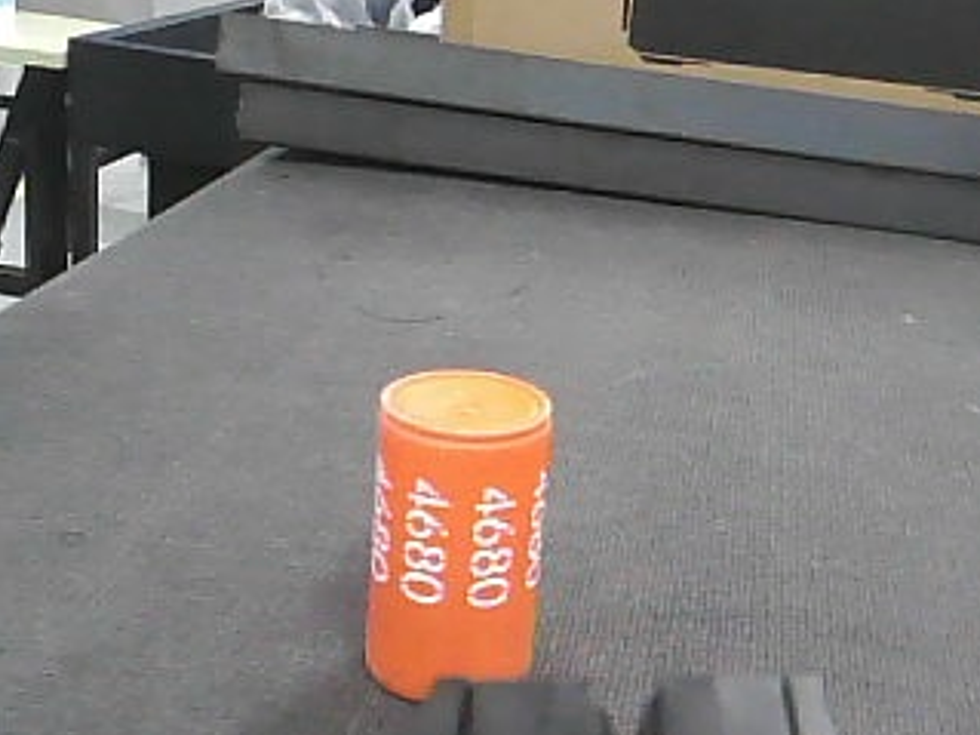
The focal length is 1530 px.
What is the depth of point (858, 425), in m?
0.630
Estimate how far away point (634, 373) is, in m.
0.663
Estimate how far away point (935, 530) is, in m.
0.546
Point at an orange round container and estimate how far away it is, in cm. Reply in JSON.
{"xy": [465, 435], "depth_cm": 38.5}
